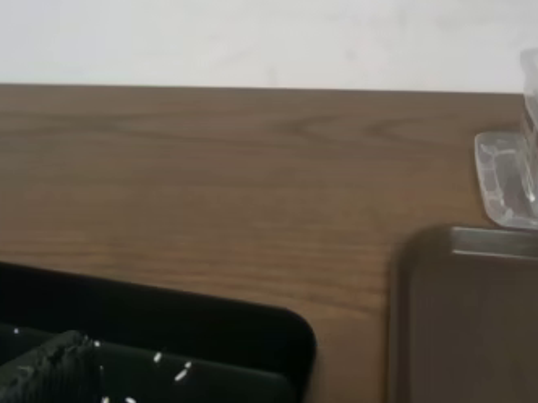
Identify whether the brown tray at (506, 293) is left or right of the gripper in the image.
Right
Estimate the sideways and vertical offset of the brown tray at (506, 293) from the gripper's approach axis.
10.6 cm right, then 14.8 cm down
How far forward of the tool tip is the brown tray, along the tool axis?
Approx. 20.0 cm
